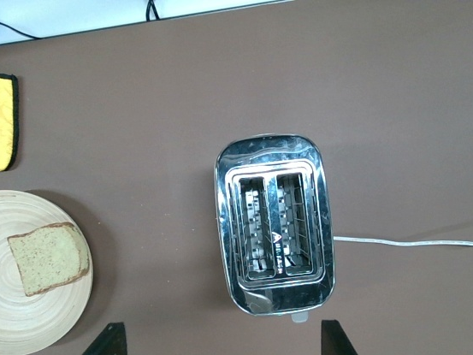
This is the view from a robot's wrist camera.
<question>Length of the toaster located at (271, 188) (longest side)? Tell me briefly.</question>
<answer>Roughly 24.7 centimetres at its longest.</answer>
<question>Which is at a greater distance from the camera, the toaster located at (271, 188) or the round pale wooden plate located at (13, 324)? Answer in a sentence.</question>
<answer>I'd go with the round pale wooden plate.</answer>
<question>I'm curious how wide the toaster located at (271, 188) is. Tell me briefly.</question>
<answer>Around 15.4 centimetres, I'd say.</answer>
